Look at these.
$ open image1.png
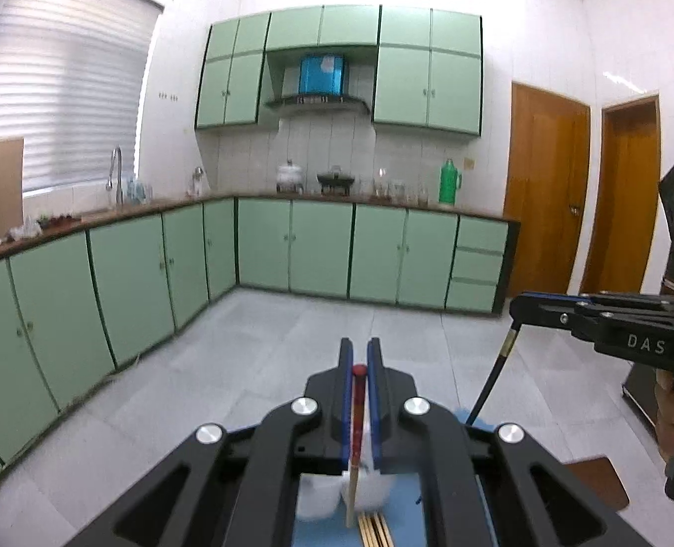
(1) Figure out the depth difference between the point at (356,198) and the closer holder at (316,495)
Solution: The point at (356,198) sits 188.1 cm further back.
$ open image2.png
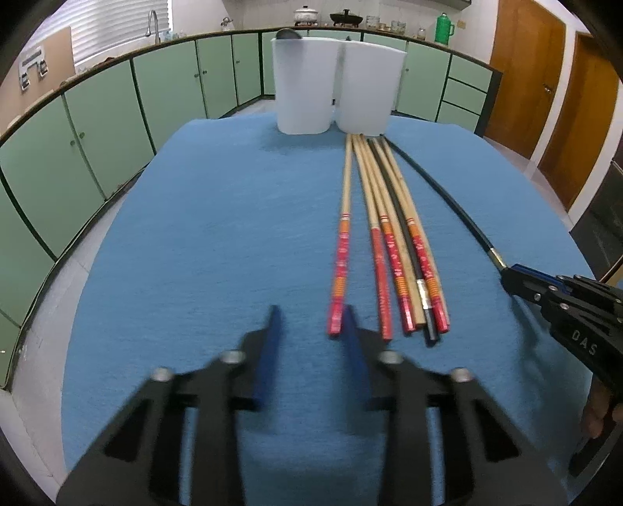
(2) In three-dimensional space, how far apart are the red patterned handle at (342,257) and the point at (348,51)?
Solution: Close to 21.6 cm.
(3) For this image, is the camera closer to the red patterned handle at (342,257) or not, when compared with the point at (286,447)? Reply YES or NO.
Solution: NO
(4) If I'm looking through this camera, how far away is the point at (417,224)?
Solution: It's roughly 16.5 cm from the lens.
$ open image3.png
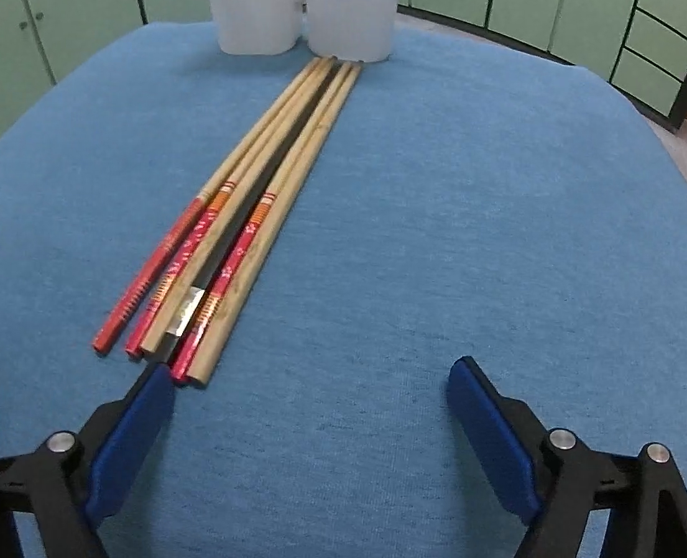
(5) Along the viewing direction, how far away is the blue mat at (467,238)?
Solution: Close to 15.5 cm.
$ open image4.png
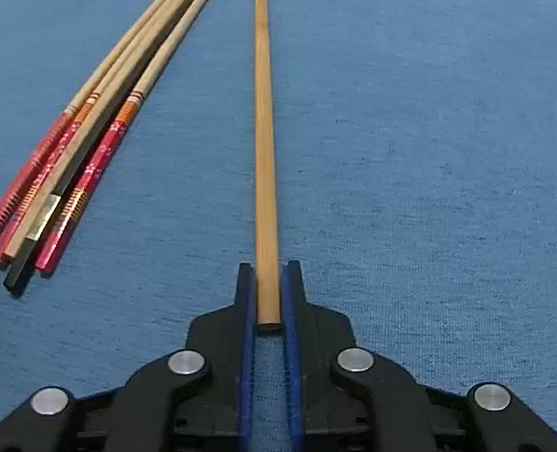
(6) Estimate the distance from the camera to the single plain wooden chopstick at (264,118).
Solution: About 16.2 cm from the camera.
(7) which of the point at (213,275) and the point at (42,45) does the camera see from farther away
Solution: That would be the point at (42,45).
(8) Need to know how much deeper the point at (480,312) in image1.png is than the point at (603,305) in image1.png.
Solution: 200.9 cm farther.
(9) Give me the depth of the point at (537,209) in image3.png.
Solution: 16.9 cm, roughly.
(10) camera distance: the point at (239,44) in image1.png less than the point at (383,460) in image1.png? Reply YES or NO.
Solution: NO
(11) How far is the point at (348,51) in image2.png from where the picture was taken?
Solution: Somewhere near 17.9 cm.
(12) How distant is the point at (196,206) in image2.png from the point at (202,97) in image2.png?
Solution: Close to 168.7 cm.
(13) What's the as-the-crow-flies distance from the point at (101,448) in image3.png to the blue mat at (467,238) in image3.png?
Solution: Close to 14.8 cm.
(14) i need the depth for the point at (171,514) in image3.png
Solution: Approximately 9.0 cm.
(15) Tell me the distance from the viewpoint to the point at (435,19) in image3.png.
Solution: Looks like 178.4 cm.
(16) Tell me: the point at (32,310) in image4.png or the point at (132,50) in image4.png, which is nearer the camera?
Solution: Should be the point at (32,310) in image4.png.
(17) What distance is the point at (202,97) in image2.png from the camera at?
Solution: 128.4 cm or so.
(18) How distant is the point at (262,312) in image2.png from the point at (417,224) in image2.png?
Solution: Just about 12.4 cm.
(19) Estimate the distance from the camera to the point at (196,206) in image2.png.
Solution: Around 17.9 cm.
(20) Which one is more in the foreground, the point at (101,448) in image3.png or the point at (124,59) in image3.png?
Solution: The point at (101,448) in image3.png is in front.
